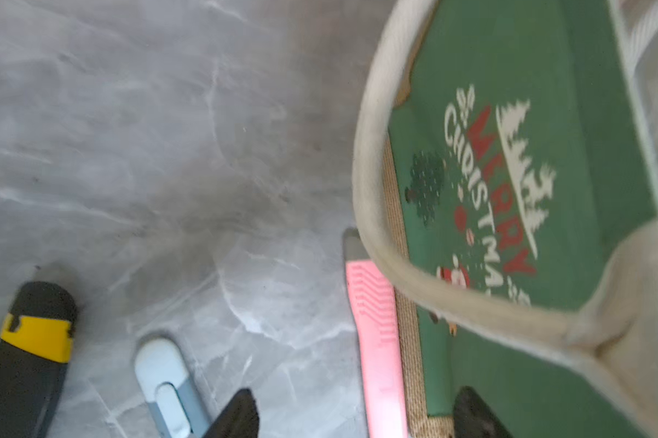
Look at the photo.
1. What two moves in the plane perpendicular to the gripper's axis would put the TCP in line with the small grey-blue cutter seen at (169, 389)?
It's 0.118 m to the left and 0.118 m down.
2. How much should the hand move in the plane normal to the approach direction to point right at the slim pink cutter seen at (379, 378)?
The in-plane displacement from the gripper axis to the slim pink cutter seen at (379, 378) amounts to 0.018 m to the right and 0.131 m down.
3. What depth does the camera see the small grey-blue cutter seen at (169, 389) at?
0.235 m from the camera.
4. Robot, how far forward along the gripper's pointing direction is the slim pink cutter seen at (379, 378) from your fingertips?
About 0.115 m.
